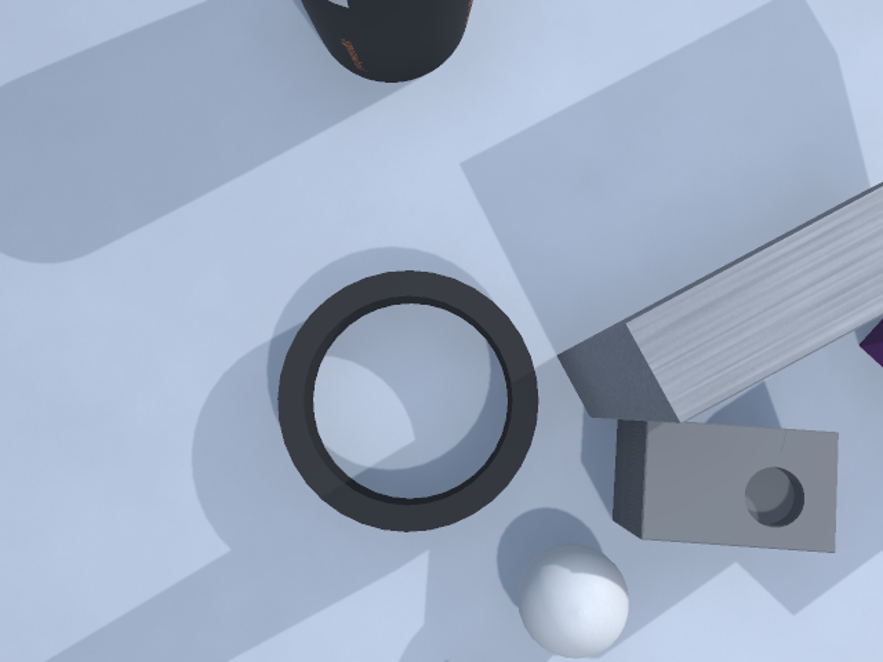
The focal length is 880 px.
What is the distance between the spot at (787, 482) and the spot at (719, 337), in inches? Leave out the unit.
4.4

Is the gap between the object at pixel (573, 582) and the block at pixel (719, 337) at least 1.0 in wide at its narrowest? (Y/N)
Y

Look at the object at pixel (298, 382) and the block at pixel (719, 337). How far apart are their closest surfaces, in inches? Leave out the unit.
0.5

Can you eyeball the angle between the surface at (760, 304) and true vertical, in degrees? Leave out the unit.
90

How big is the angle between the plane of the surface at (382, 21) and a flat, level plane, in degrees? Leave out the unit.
88

